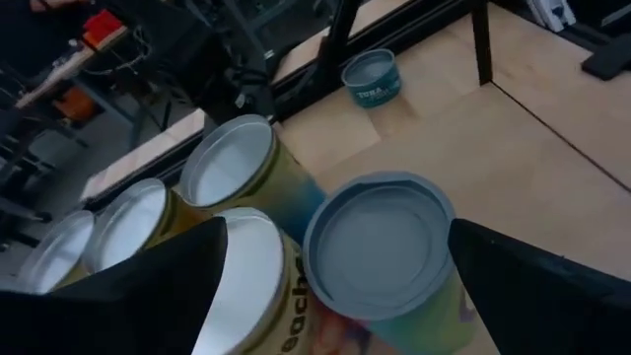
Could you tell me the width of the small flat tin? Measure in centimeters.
Approx. 5.8 cm.
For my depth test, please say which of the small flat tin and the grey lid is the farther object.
The small flat tin.
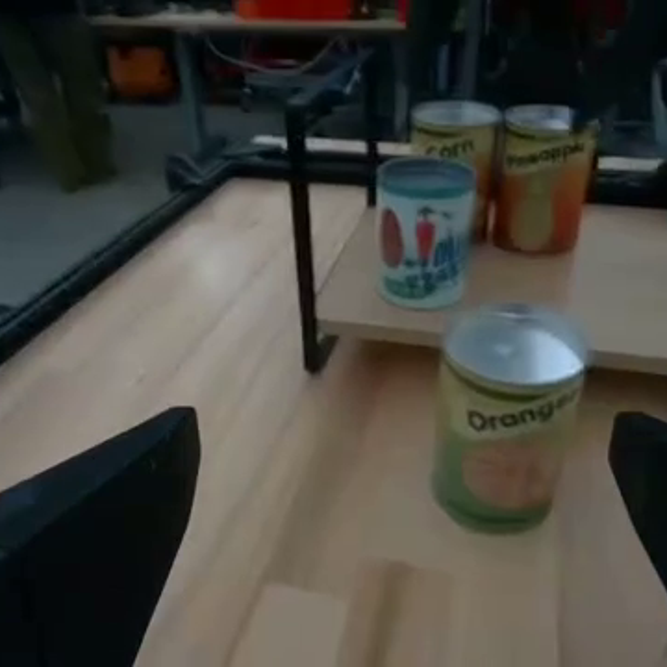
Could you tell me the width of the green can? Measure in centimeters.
Approx. 6.1 cm.
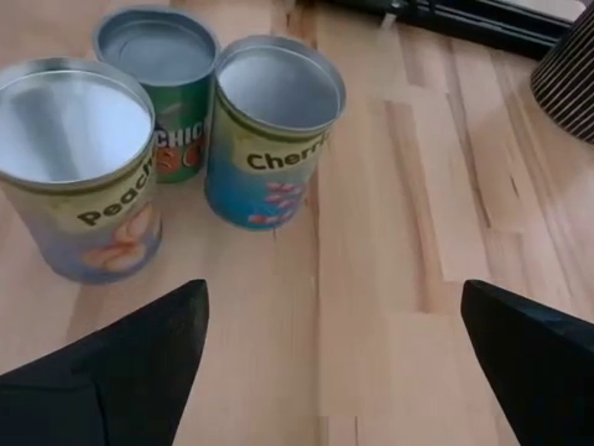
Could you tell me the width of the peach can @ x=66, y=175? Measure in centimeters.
Approx. 6.9 cm.
